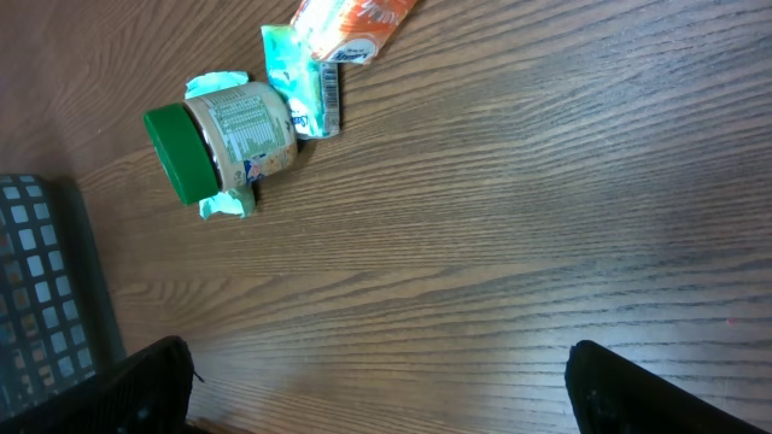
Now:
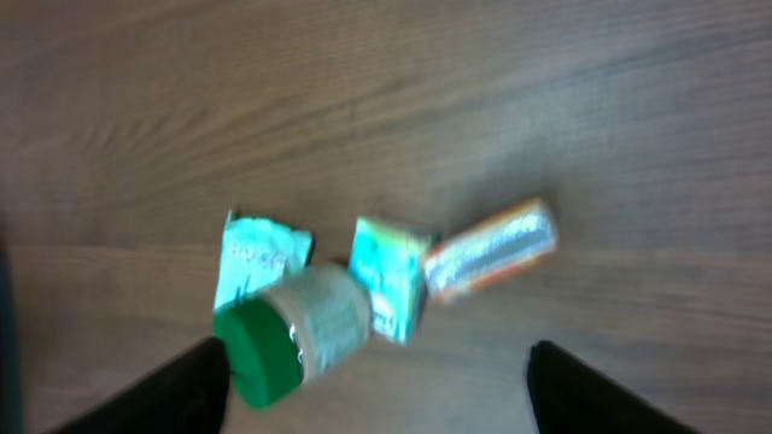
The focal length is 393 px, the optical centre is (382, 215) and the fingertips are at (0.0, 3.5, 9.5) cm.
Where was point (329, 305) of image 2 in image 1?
[237, 103]
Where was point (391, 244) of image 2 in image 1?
[284, 33]
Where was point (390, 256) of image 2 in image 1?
[286, 46]
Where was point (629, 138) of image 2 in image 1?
out of view
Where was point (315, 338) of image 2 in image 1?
[221, 128]
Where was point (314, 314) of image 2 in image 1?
[218, 107]
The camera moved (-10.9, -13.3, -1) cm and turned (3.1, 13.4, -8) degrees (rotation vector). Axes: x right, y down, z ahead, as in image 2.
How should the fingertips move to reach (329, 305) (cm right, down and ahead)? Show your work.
Same point in image 1: (237, 103)
Lens distortion: small
With the camera's turn undone = (237, 103) rotated by (-3.1, -13.4, 8) degrees = (143, 86)
Parallax in y = 86 − 305 = -219 px
Pixels from centre = 86 − 215 = -129 px
Depth = (focal length × move down − pixels from centre × move ahead) ÷ parallax = (393 × (-13.3) − (-129) × (-1)) ÷ (-219) = (-5226.9 − 129) ÷ (-219) = -5355.9 ÷ (-219) = 24.5 cm
Right of the camera = (x − centre x) × depth ÷ focal length = (329 − 382) × 24.5 ÷ 393 = -3.3 cm
Down from the camera = (y − centre y) × depth ÷ focal length = (305 − 215) × 24.5 ÷ 393 = 5.6 cm
From the fingertips = (right, down, depth) − fingertips = (-3.3, 5.6, 24.5) − (0.0, 3.5, 9.5) = (-3.3, 2.1, 15.0) cm
If I closed now, would that point be between the fingertips? no
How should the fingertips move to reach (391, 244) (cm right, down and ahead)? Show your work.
Same point in image 1: (284, 33)
Lens distortion: small
With the camera's turn undone = (284, 33) rotated by (-3.1, -13.4, 8) degrees = (210, 25)
Parallax in y = 25 − 244 = -219 px
Pixels from centre = 25 − 215 = -190 px
Depth = (focal length × move down − pixels from centre × move ahead) ÷ parallax = (393 × (-13.3) − (-190) × (-1)) ÷ (-219) = (-5226.9 − 190) ÷ (-219) = -5416.9 ÷ (-219) = 24.7 cm
Right of the camera = (x − centre x) × depth ÷ focal length = (391 − 382) × 24.7 ÷ 393 = 0.6 cm
Down from the camera = (y − centre y) × depth ÷ focal length = (244 − 215) × 24.7 ÷ 393 = 1.8 cm
From the fingertips = (right, down, depth) − fingertips = (0.6, 1.8, 24.7) − (0.0, 3.5, 9.5) = (0.6, -1.7, 15.2) cm
If I closed now, would that point be between the fingertips? no
